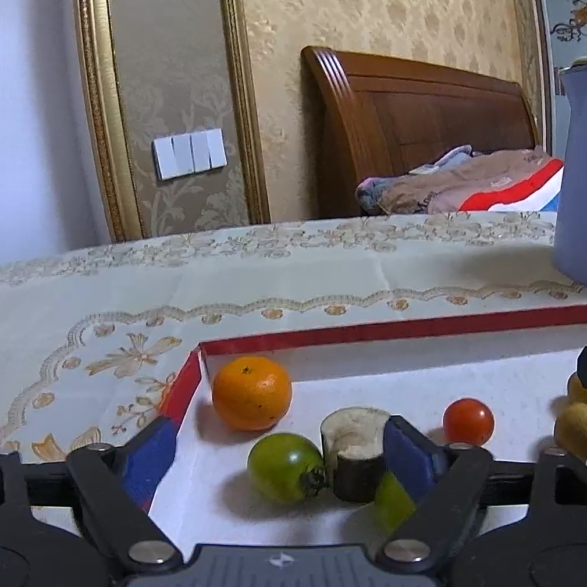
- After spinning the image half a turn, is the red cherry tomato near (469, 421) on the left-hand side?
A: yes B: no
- A
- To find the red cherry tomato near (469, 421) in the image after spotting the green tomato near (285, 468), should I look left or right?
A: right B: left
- A
